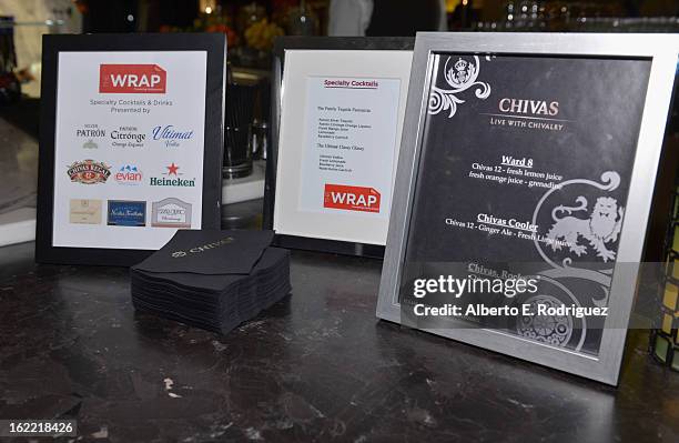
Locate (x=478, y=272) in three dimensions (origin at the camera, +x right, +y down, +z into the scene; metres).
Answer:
(0.16, 0.06, 0.78)

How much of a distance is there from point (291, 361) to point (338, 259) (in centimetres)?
38

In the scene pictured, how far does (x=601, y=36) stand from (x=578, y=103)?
0.23 ft

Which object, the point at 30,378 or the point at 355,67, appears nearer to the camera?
the point at 30,378

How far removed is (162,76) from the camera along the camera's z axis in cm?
102

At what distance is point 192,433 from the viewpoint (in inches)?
24.0

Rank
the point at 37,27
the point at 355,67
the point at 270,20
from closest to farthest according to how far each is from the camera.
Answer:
the point at 355,67, the point at 37,27, the point at 270,20

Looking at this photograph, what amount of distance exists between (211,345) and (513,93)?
45 centimetres

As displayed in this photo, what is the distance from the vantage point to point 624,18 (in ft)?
9.80

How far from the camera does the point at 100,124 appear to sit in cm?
103

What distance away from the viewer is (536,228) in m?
0.74

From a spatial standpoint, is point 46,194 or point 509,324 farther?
point 46,194

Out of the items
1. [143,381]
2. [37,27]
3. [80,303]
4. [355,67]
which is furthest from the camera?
[37,27]

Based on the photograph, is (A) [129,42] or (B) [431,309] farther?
(A) [129,42]

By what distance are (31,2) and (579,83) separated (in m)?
1.51

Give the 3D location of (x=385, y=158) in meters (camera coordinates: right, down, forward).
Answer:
(0.07, -0.10, 1.06)

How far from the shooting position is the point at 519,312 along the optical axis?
2.43ft

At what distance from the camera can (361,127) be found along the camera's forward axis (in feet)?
3.53

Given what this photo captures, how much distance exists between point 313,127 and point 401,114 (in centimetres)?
15

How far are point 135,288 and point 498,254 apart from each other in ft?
1.50

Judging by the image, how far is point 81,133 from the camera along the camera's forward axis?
1.04 m

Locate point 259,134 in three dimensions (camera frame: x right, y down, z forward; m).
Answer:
(-0.18, -0.20, 1.54)

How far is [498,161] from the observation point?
76 cm
